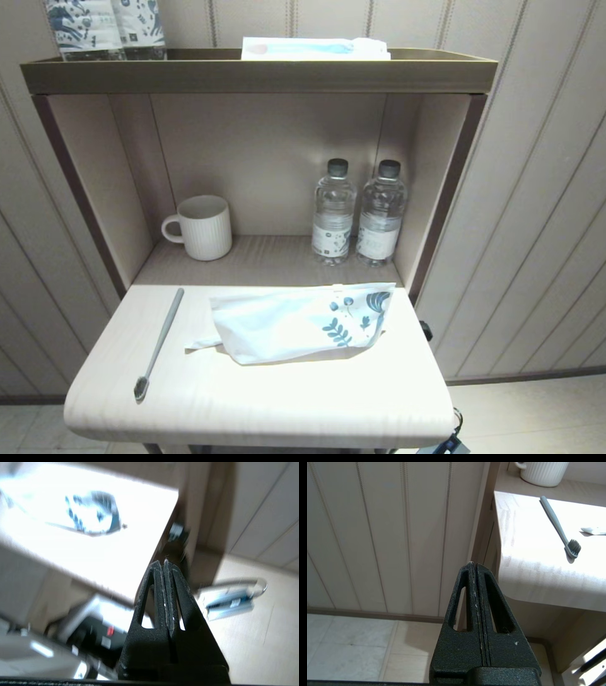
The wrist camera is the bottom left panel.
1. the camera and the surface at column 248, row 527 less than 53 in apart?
Yes
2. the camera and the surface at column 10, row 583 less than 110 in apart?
Yes
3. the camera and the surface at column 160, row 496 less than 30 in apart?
Yes
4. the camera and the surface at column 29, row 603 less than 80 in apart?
Yes
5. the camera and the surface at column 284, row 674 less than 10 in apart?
No
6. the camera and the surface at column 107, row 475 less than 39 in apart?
Yes
